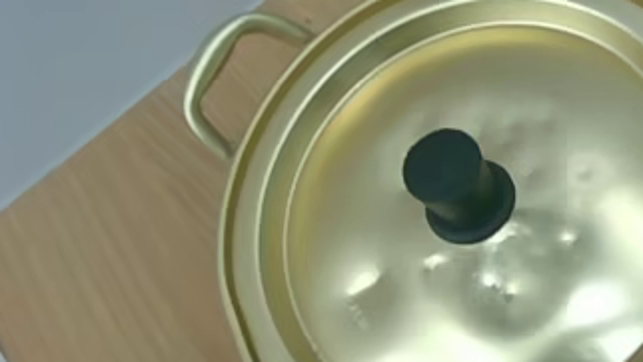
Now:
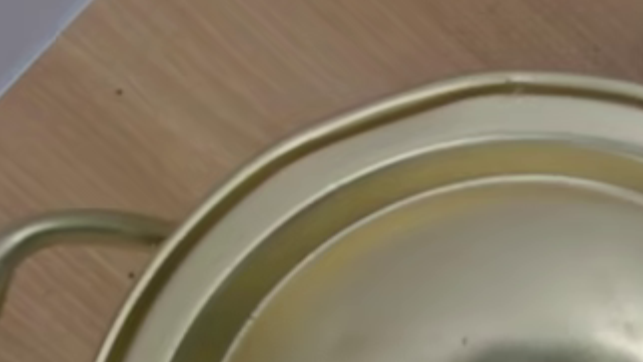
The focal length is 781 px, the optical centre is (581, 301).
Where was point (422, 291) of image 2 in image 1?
[449, 75]
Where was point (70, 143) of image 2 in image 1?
[275, 48]
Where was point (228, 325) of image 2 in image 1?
[342, 87]
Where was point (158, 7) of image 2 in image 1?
out of view
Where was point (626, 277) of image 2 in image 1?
[563, 73]
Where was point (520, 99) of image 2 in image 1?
out of view
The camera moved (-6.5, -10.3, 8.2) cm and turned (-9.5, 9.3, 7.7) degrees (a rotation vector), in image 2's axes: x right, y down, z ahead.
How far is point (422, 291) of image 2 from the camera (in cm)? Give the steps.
In image 1: (449, 75)
Lens distortion: small
Corrected for the turn = (449, 75) rotated by (9.5, -9.3, -7.7) degrees = (258, -57)
Shift in y = -57 - 291 = -348 px
Pixels from centre = -57 - 301 = -358 px
Depth = (focal length · move down - pixels from centre · move ahead) / shift = (781 · (-10.3) - (-358) · 8.2) / (-348) = (-8044.3 - (-2935.6)) / (-348) = -5108.7 / (-348) = 14.7 cm
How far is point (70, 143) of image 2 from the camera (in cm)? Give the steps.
In image 1: (275, 48)
Lens distortion: too large to triangulate
Depth ≈ 22.9 cm
